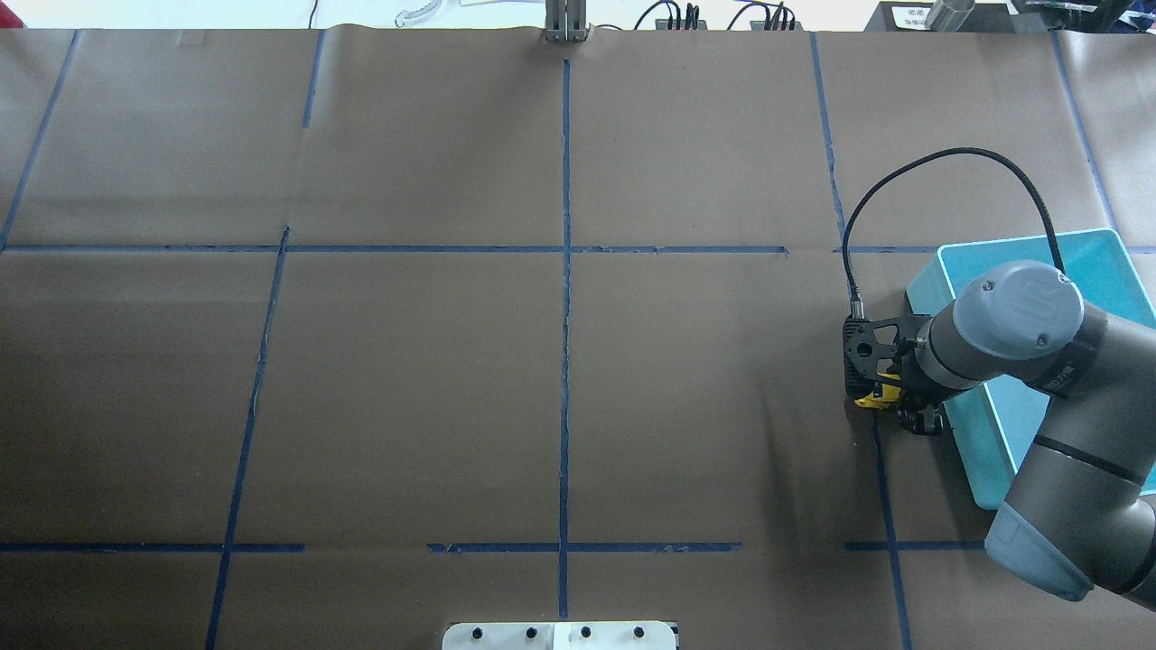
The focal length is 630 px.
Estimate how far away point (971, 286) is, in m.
0.50
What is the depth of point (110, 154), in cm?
94.3
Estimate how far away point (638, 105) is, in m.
0.98
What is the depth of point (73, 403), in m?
0.81
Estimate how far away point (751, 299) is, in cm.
87.5
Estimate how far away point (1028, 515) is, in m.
0.50
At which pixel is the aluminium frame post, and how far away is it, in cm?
(565, 22), 99.2 cm
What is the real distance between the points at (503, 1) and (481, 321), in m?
0.70
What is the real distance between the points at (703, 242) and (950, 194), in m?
0.38
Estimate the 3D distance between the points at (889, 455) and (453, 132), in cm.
76.5
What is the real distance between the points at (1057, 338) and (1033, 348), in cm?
1.6
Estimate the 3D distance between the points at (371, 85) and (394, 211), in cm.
23.0
